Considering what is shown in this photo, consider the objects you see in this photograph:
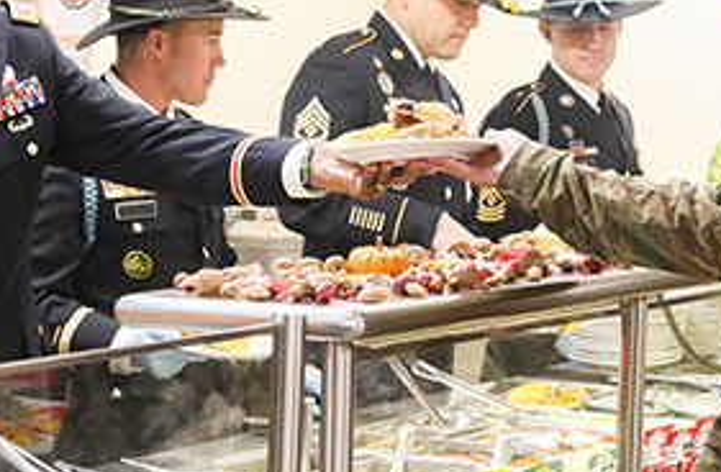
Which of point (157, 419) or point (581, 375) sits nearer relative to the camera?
point (157, 419)

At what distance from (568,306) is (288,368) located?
624 millimetres

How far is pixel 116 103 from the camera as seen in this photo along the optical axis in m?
2.87

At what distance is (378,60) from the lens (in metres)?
4.20

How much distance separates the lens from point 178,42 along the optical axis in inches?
141

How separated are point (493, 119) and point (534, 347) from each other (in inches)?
91.4

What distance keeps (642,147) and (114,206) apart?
4.99 m

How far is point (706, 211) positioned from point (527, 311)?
31cm

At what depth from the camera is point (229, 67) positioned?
7810 millimetres

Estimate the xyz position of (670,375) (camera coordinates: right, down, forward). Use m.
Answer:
(0.51, 0.23, 2.90)

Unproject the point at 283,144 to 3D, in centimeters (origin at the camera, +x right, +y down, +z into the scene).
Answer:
(-12, -14, 280)

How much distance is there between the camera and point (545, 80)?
497 centimetres

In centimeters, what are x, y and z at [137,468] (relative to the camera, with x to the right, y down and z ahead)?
(-25, 26, 195)

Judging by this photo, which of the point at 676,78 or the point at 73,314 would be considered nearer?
the point at 73,314

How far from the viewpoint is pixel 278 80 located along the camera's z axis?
8135 millimetres

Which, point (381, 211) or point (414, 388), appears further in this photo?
point (381, 211)

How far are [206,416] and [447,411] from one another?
61 cm

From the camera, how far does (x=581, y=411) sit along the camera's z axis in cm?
274

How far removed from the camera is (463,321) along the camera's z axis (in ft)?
7.88

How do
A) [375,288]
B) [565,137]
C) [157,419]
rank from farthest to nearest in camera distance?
[565,137] > [375,288] > [157,419]

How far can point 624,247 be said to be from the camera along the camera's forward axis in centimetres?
242

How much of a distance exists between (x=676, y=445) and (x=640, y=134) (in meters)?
5.29

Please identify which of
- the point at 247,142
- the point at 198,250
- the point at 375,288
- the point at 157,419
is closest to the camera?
the point at 157,419
